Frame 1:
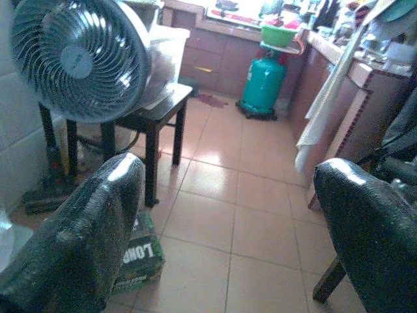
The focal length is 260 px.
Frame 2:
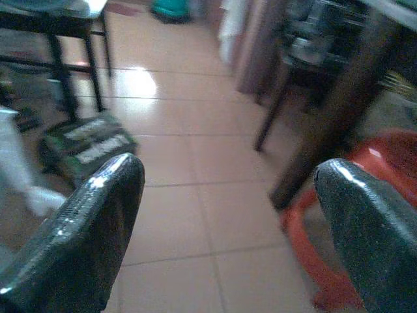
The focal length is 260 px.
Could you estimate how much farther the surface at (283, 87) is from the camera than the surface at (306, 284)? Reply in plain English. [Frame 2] Roughly 15.1 cm farther from the camera.
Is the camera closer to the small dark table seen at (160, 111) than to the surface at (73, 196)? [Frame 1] nope
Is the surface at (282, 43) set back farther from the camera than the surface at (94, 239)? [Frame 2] yep
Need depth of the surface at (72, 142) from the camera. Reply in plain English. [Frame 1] About 104.1 cm from the camera.
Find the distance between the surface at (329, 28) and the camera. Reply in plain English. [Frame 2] It's roughly 89.4 cm from the lens.
